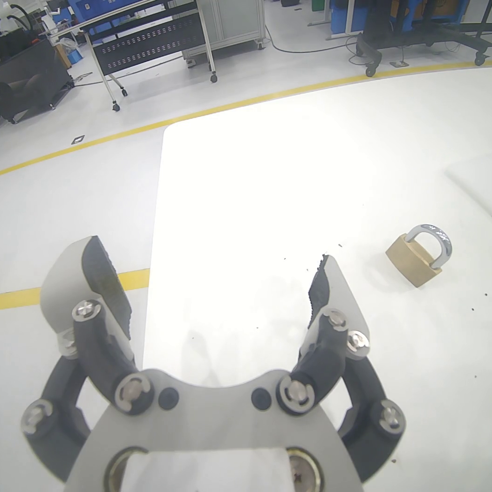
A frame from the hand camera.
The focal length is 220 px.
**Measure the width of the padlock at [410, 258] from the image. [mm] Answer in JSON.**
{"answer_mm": 41}

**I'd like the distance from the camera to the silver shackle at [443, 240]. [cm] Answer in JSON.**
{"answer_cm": 16.3}

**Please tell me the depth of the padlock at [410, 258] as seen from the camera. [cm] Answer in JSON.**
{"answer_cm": 19.8}

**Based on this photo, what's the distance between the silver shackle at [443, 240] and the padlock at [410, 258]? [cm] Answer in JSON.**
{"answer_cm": 3.9}

